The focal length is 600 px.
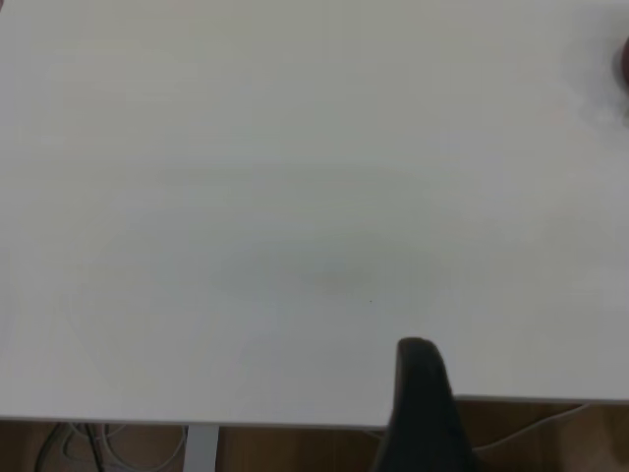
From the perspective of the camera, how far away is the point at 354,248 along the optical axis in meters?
0.506

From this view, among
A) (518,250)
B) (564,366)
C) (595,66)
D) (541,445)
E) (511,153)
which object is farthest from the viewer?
(541,445)

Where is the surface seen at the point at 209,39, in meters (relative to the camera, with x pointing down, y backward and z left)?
(-0.201, -0.597, 0.110)

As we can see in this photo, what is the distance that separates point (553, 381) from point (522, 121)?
0.779ft

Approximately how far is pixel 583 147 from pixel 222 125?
32.7 cm

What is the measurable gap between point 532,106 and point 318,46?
0.693 feet

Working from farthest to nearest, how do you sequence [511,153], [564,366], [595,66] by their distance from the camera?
1. [595,66]
2. [511,153]
3. [564,366]

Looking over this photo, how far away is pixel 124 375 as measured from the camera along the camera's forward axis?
1.519 feet

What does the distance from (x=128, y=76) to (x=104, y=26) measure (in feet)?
0.227

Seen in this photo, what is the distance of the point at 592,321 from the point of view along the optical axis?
48.1 cm

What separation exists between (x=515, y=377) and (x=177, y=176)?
327 millimetres

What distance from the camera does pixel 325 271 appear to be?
19.57 inches

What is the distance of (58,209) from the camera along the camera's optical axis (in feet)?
1.706

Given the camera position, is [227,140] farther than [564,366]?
Yes

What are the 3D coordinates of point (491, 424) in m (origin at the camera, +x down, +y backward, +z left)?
(0.426, -1.425, -0.401)

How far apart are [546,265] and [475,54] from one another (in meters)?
0.225

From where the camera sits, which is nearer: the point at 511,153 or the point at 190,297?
the point at 190,297

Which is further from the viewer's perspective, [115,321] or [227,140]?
[227,140]

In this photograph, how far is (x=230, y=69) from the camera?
58.2 centimetres

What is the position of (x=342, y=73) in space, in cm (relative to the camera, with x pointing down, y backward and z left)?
(-16.4, -58.1, -2.0)

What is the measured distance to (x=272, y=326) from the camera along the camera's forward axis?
478 millimetres

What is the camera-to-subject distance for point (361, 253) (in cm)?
50.4

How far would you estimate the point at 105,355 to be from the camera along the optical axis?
46.9cm
